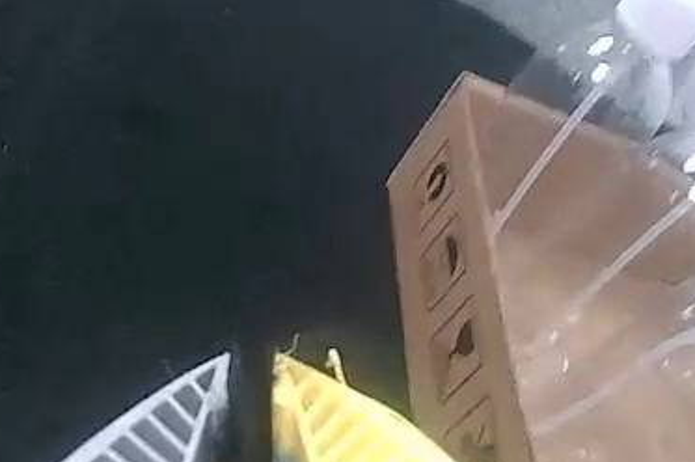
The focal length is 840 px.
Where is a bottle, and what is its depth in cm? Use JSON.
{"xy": [610, 77], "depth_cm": 24.4}
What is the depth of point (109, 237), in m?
0.250
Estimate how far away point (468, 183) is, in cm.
25.8
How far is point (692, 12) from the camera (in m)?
0.224
